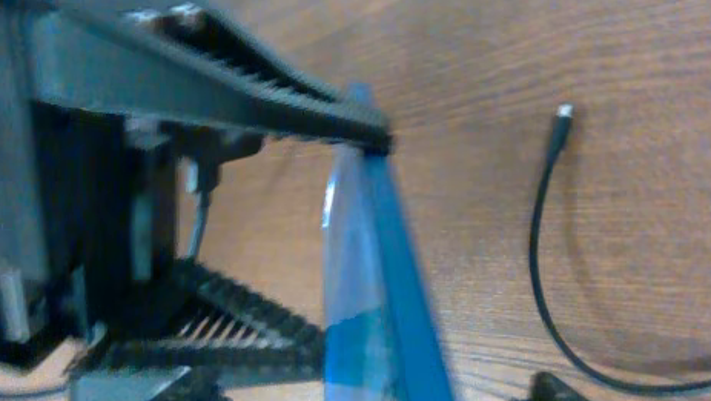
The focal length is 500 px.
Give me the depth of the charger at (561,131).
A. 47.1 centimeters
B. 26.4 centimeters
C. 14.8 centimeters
B
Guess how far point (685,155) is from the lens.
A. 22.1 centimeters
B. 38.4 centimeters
A
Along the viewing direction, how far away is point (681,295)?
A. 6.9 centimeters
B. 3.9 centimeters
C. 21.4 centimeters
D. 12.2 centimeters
C
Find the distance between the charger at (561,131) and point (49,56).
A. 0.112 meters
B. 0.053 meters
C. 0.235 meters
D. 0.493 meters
C
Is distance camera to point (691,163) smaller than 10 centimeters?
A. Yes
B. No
B
